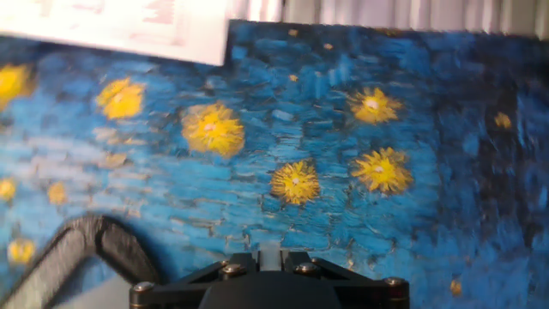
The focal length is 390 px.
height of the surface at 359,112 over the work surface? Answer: around 0.0 inches
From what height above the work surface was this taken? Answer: around 16.4 inches
